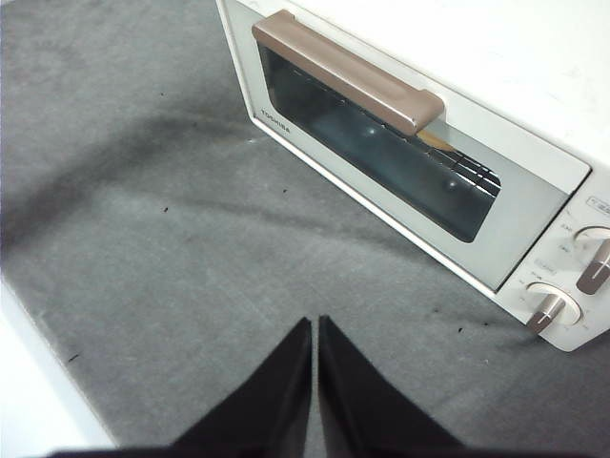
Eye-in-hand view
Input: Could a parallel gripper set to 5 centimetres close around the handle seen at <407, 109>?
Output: Yes.
